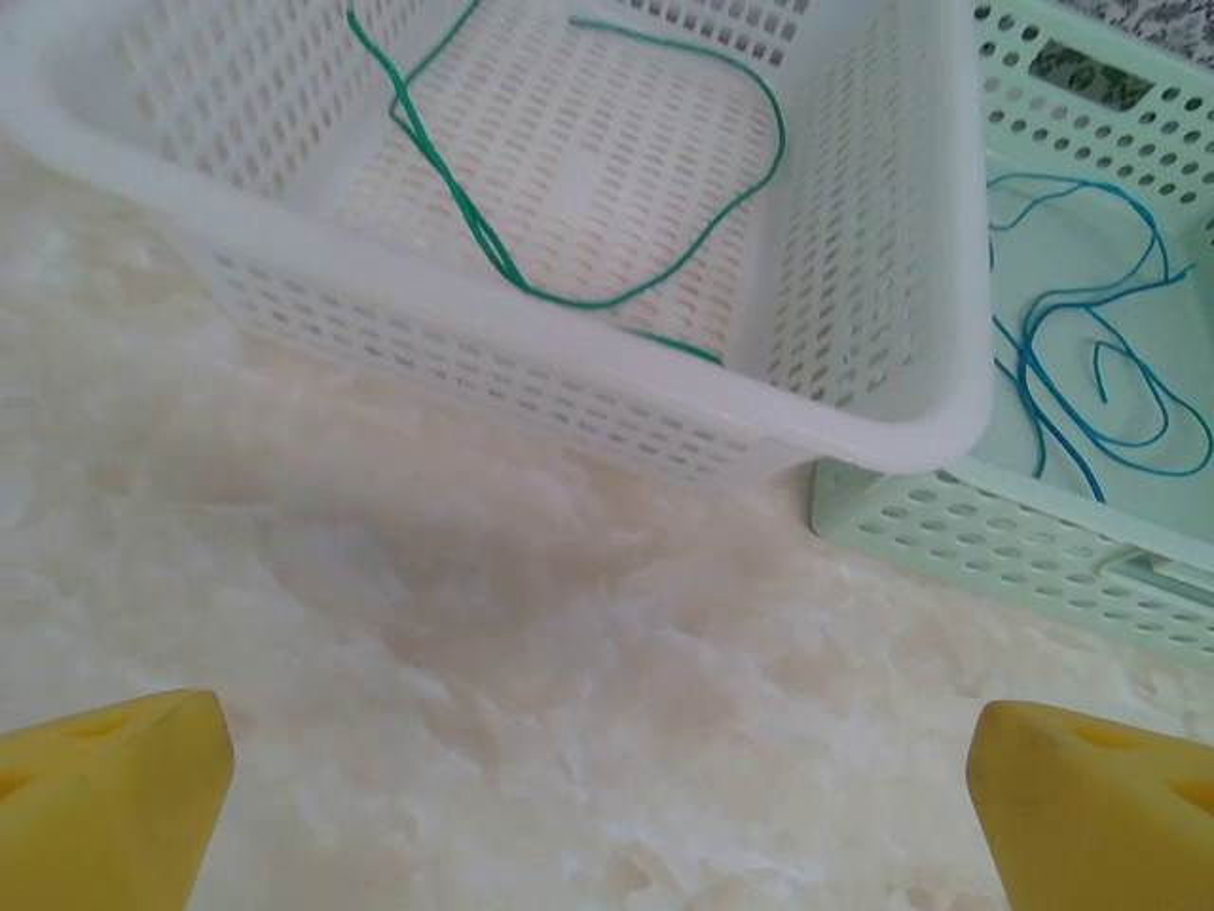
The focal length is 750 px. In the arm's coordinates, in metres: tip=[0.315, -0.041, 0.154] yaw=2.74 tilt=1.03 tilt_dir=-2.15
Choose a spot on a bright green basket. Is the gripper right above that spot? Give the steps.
Bright green basket: pixel (1123, 570)
Where the gripper would land: (454, 833)
Error right in the image ~ 0.205 m
Error up in the image ~ 0.080 m
Image right, in the arm's axes = (cos(yaw), sin(yaw)) = (cos(2.74), sin(2.74)) = (-0.920, 0.391)
Image up, in the arm's axes = (-sin(yaw), cos(yaw)) = (-0.391, -0.920)
Move = error right * image right + error up * image up = 0.205 * (-0.920, 0.391) + 0.080 * (-0.391, -0.920) = (-0.220, 0.007) m
Goal = tip + move = (0.315, -0.041) + (-0.220, 0.007) = (0.095, -0.034) m
Length of the move = sqrt((-0.220)**2 + 0.007**2) = 0.220 m
Lined up (within 0.02 m)? 0.220 >= 0.02, so no
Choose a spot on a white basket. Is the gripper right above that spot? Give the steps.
White basket: pixel (234, 114)
Where the gripper would land: (454, 833)
Error right in the image ~ -0.102 m
Error up in the image ~ 0.208 m
Image right, in the arm's axes = (cos(yaw), sin(yaw)) = (cos(2.74), sin(2.74)) = (-0.920, 0.391)
Image up, in the arm's axes = (-sin(yaw), cos(yaw)) = (-0.391, -0.920)
Move = error right * image right + error up * image up = -0.102 * (-0.920, 0.391) + 0.208 * (-0.391, -0.920) = (0.013, -0.231) m
Goal = tip + move = (0.315, -0.041) + (0.013, -0.231) = (0.328, -0.272) m
Length of the move = sqrt(0.013**2 + (-0.231)**2) = 0.231 m
Lined up (within 0.02 m)? 0.231 >= 0.02, so no
